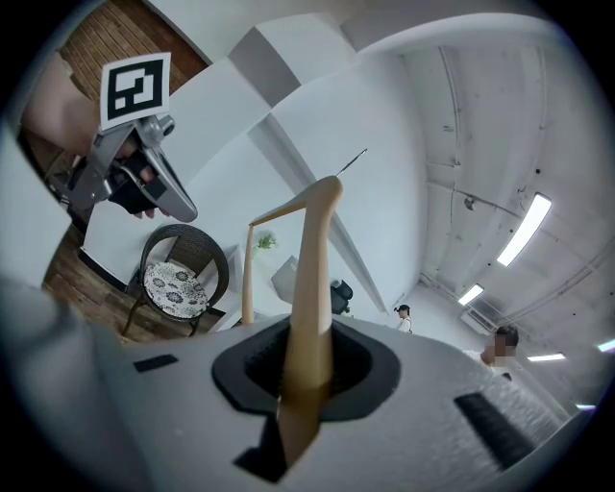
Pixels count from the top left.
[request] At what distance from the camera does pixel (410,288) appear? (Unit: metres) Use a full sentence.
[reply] Looking through the camera, pixel (410,288) is about 4.21 metres away.
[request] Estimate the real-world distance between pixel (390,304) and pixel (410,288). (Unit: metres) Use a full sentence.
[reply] Between pixel (390,304) and pixel (410,288), the distance is 1.29 metres.
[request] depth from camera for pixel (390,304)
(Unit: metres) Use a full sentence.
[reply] Seen from the camera, pixel (390,304) lies at a depth of 3.62 metres.
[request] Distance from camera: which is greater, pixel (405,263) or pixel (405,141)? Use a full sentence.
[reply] In terms of distance to the camera, between pixel (405,263) and pixel (405,141) the larger belongs to pixel (405,263).
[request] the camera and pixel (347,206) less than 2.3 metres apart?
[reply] yes
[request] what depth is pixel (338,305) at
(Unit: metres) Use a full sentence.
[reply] From the lens, pixel (338,305) is about 1.87 metres away.
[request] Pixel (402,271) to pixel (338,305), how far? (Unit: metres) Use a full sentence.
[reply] A straight line from pixel (402,271) to pixel (338,305) would be 1.89 metres long.
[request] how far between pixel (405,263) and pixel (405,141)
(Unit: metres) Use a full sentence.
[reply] The distance from pixel (405,263) to pixel (405,141) is 2.37 metres.
